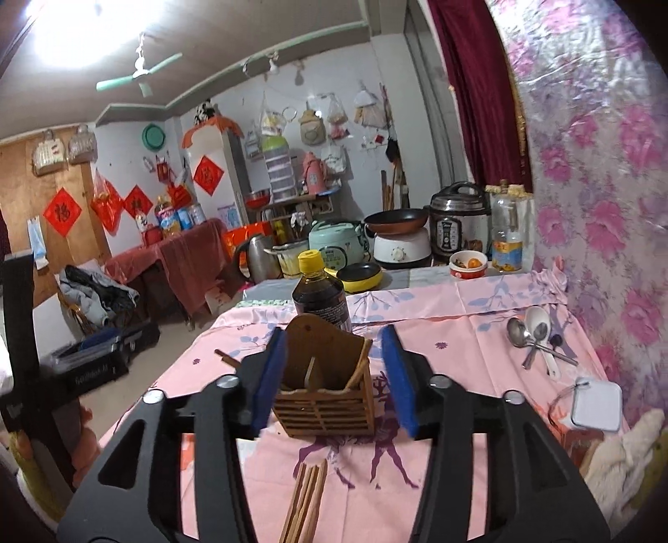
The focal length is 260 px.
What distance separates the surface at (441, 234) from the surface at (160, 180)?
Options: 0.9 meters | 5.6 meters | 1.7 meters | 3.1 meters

3.1 meters

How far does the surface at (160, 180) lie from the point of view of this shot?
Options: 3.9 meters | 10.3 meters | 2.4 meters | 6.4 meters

2.4 meters

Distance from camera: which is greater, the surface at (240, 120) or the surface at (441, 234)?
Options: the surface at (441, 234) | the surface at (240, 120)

the surface at (240, 120)

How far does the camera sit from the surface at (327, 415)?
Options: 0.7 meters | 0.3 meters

0.3 meters

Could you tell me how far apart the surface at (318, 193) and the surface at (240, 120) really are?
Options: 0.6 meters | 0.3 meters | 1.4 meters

1.4 meters

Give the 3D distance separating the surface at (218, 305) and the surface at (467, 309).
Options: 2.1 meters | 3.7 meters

2.1 meters

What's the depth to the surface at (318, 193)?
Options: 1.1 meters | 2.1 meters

2.1 meters

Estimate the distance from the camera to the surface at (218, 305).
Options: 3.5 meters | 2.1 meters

2.1 meters

